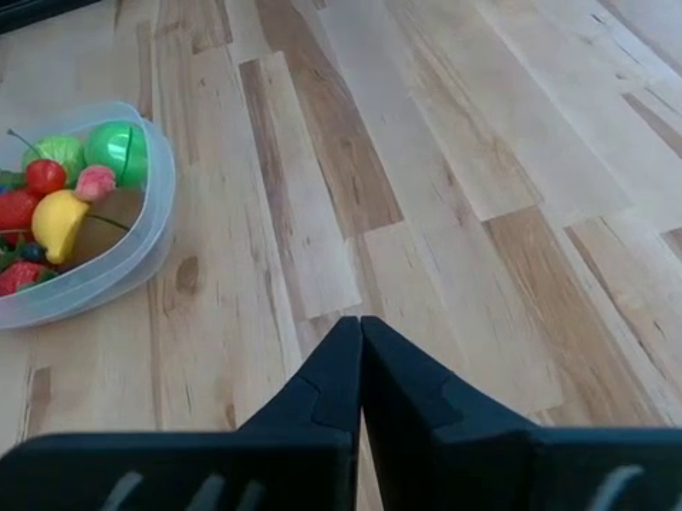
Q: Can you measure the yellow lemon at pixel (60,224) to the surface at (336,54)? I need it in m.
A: approximately 0.278 metres
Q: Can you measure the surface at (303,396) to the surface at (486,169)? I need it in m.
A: approximately 0.293 metres
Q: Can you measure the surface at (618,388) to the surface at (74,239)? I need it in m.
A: approximately 0.331 metres
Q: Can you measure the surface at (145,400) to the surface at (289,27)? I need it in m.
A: approximately 0.377 metres
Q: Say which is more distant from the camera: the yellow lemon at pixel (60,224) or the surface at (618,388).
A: the yellow lemon at pixel (60,224)
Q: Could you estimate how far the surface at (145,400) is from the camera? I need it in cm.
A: approximately 27.1 centimetres
